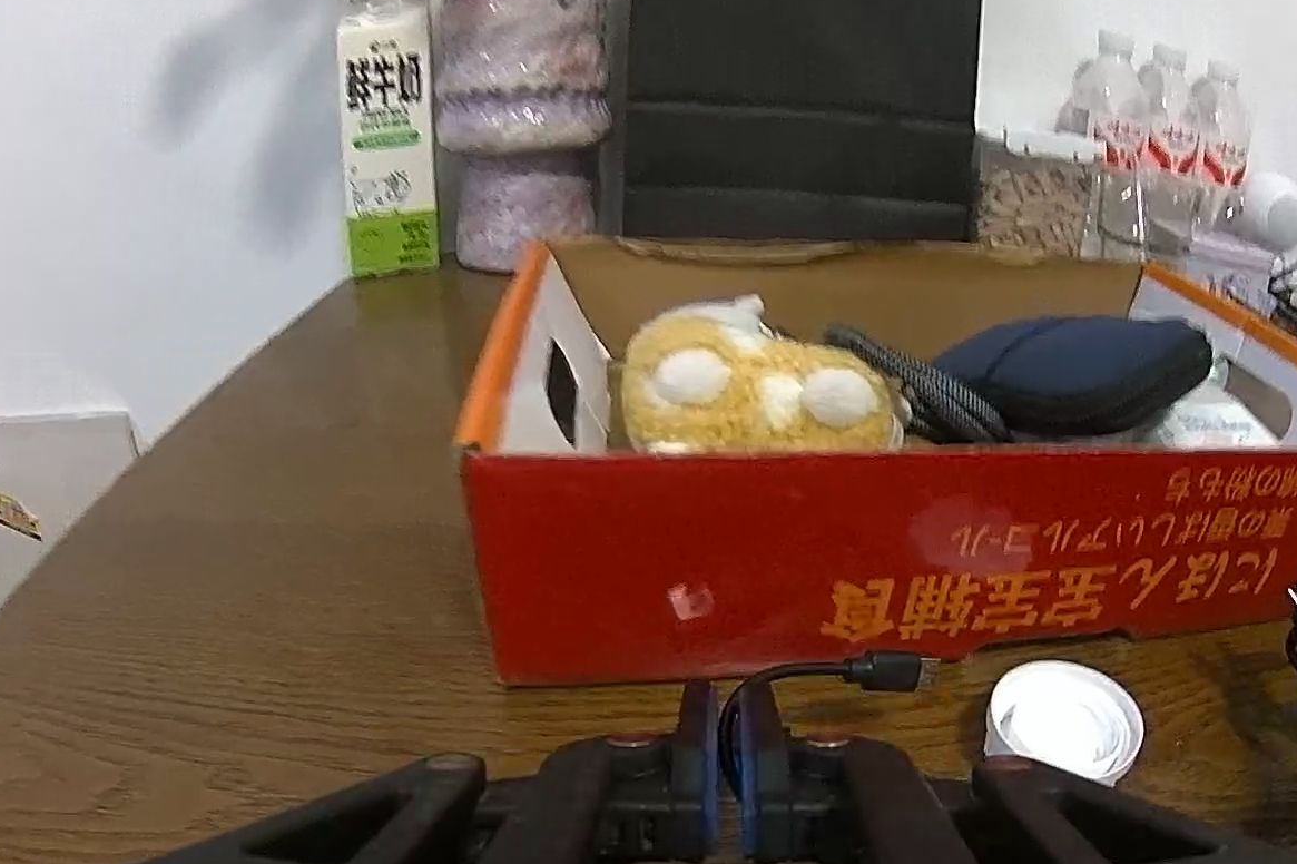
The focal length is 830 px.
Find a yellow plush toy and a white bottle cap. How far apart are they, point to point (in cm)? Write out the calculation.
Yellow plush toy: at (708, 376), depth ~ 28.5 cm
White bottle cap: at (1060, 714), depth ~ 19.4 cm
Offset across the image ~ 13.2 cm
Depth offset = 28.5 - 19.4 = 9.1 cm
Total distance = sqrt(offset across the image**2 + depth offset**2) = sqrt(13.2**2 + 9.1**2) = 16.0 cm
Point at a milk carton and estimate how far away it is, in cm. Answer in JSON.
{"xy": [386, 40], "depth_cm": 51.7}
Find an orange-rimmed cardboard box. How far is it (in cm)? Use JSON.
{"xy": [615, 562], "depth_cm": 19.6}
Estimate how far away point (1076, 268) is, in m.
0.411
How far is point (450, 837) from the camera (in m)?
0.080
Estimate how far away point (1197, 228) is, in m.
0.618
